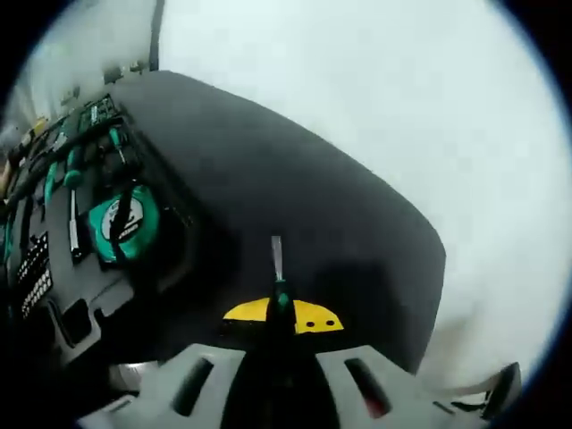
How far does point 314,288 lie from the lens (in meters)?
0.127

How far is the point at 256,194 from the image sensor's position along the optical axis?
0.543ft

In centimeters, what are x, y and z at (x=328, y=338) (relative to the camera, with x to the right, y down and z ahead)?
(1.9, 5.3, 6.6)

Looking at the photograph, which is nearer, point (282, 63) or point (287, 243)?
point (287, 243)

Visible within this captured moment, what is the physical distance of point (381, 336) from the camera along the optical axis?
0.364ft

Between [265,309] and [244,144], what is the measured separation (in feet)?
0.606

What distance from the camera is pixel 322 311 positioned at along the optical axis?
0.088 metres

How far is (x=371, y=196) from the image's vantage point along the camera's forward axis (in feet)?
0.697

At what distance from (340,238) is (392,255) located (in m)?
0.062

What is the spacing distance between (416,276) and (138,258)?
237mm

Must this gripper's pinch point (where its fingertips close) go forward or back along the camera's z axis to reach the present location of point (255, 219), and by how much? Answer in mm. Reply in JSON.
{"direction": "forward", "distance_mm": 21}

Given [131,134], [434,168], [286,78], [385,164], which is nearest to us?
[131,134]

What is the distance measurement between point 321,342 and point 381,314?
9.2 centimetres

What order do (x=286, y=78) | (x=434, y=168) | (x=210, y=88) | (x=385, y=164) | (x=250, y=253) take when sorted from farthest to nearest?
(x=210, y=88), (x=286, y=78), (x=385, y=164), (x=434, y=168), (x=250, y=253)

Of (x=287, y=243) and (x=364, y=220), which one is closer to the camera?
(x=287, y=243)

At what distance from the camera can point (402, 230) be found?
0.628 ft

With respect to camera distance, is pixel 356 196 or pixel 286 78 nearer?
pixel 356 196

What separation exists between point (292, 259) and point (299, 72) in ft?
0.966

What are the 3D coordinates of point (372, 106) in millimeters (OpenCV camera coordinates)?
(123, -150, 212)

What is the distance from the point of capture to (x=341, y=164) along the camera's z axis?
0.243 meters

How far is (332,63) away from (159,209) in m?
0.289

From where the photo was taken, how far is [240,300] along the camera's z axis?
0.355 ft

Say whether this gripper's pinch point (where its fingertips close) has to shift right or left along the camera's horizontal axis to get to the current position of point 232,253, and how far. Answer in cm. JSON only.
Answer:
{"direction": "left", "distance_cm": 4.7}

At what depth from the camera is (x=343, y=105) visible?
0.239 m

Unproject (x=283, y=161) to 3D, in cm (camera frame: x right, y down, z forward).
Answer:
(0.0, -6.0, 20.7)

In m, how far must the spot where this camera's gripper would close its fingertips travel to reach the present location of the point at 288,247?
0.035

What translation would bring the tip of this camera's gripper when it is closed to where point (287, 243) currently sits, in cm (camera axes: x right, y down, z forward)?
(-0.9, -3.3, 1.6)
